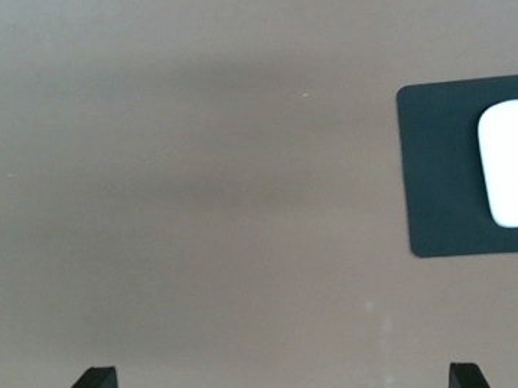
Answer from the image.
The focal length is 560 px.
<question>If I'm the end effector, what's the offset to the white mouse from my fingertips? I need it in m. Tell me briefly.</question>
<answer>The move is 0.173 m right, 0.064 m up and 0.316 m forward.</answer>
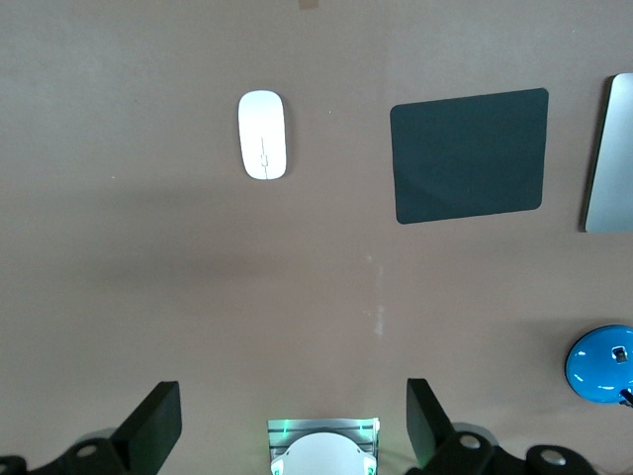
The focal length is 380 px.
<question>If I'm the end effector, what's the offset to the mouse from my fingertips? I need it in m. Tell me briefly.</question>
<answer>The move is 0.066 m left, 0.200 m up and 0.345 m forward.</answer>
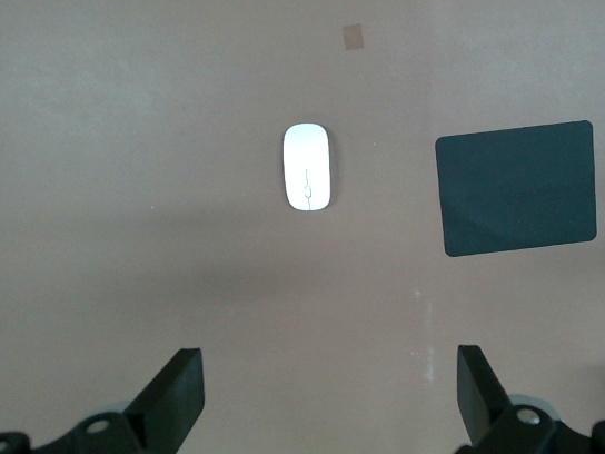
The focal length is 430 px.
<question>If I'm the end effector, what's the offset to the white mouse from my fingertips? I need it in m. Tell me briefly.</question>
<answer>The move is 0.058 m left, 0.048 m up and 0.406 m forward.</answer>
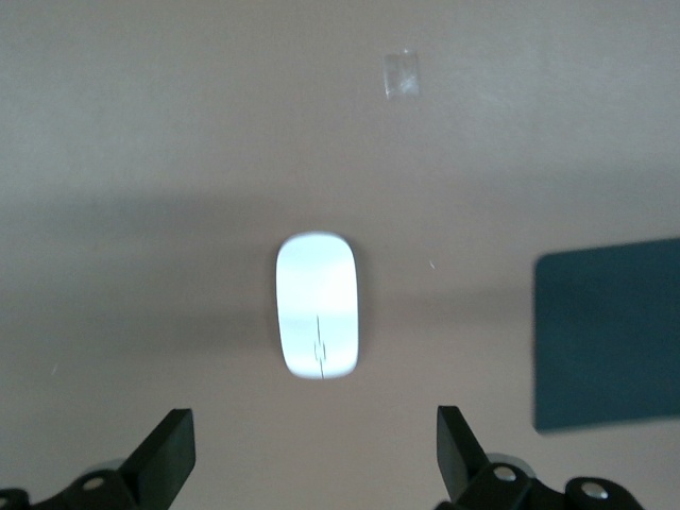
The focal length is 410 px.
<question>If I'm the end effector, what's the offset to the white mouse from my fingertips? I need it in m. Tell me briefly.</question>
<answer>The move is 0.010 m left, 0.015 m up and 0.154 m forward.</answer>
